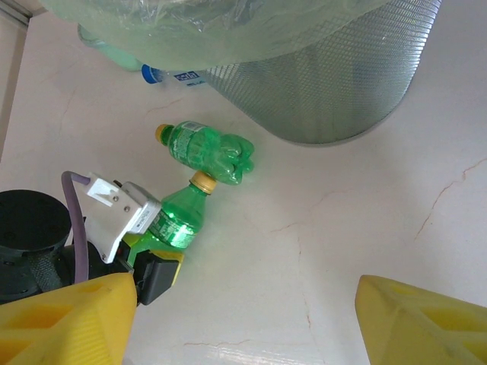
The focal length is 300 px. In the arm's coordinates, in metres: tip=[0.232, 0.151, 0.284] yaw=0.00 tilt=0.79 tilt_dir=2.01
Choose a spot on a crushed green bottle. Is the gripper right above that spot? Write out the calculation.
Crushed green bottle: at (209, 152)
Spot straight below the gripper: (338, 263)
Offset right in the picture ≈ -0.136 m
Offset up in the picture ≈ 0.129 m
Picture right, in the arm's axes = (cos(yaw), sin(yaw)) = (cos(0.00), sin(0.00)) = (1.000, 0.000)
Picture up, in the arm's axes = (-sin(yaw), cos(yaw)) = (0.000, 1.000)
Move = offset right × picture right + offset up × picture up = -0.136 × (1.000, 0.000) + 0.129 × (0.000, 1.000) = (-0.136, 0.129) m
New position = tip + move = (0.232, 0.151) + (-0.136, 0.129) = (0.096, 0.280) m
Length of the move = √((-0.136)² + 0.129²) = 0.187 m
Lined up (within 0.02 m)? 0.187 ≥ 0.02, so no
